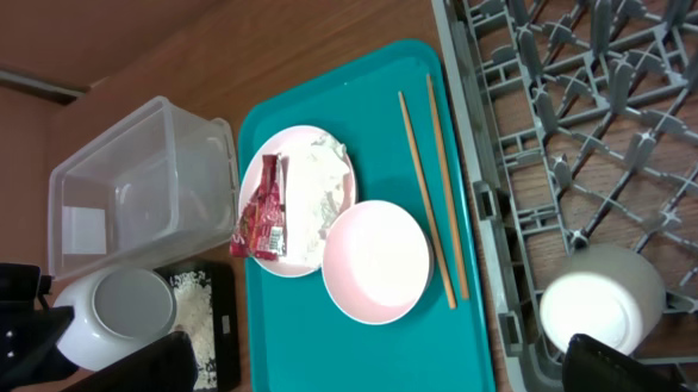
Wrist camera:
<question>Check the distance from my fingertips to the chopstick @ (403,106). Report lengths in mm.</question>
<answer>I estimate 366 millimeters.</answer>
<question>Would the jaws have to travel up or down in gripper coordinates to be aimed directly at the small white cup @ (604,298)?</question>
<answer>Go down.</answer>
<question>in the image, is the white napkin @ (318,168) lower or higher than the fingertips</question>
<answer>In the image, the white napkin @ (318,168) appears higher than the fingertips.</answer>
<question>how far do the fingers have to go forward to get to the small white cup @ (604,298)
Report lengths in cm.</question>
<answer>About 11.3 centimeters, forward only.</answer>
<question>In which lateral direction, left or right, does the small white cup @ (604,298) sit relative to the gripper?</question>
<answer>Should be right.</answer>
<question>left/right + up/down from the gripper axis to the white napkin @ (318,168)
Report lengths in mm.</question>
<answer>It's 73 millimeters to the left and 73 millimeters down in the gripper's frame.</answer>
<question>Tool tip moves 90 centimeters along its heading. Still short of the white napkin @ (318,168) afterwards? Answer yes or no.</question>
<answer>No</answer>
